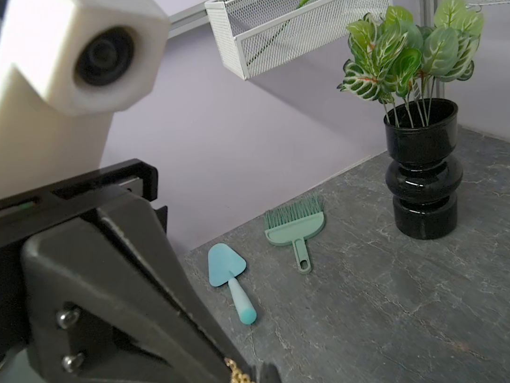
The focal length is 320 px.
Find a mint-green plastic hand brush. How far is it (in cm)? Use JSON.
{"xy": [296, 220], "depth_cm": 62.4}
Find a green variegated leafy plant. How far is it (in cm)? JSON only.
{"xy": [406, 55], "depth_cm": 37.2}
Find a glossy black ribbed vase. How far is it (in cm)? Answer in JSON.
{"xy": [425, 173], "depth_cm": 44.1}
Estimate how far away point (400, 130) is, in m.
0.416
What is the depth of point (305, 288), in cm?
49.8
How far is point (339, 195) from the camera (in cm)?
65.6
